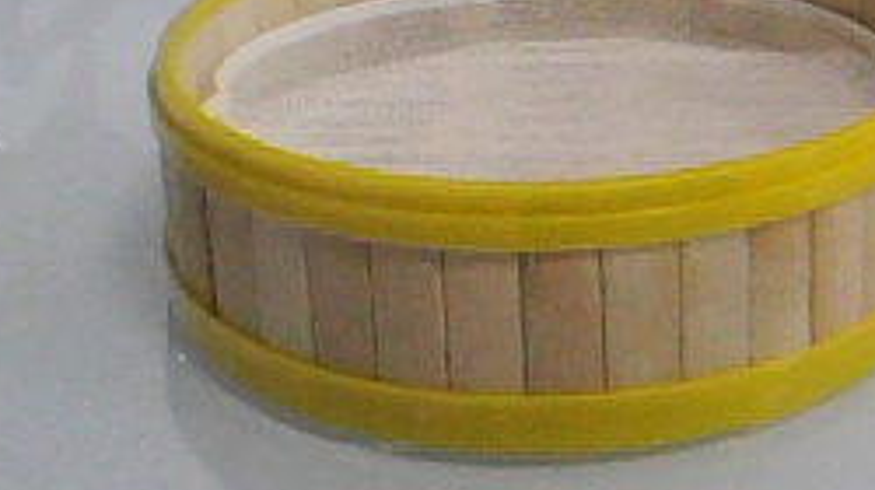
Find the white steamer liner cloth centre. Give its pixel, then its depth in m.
(495, 78), 0.543 m
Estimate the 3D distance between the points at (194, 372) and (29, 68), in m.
0.248
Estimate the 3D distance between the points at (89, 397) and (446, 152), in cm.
11.8
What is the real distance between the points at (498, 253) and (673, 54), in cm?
19.3
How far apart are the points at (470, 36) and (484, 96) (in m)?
0.044
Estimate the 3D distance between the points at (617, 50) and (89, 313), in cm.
18.6
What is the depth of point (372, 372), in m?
0.400
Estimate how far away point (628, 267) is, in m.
0.387
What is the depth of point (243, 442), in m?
0.415
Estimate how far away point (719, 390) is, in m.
0.402
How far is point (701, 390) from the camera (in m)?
0.401
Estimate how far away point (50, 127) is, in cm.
58.8
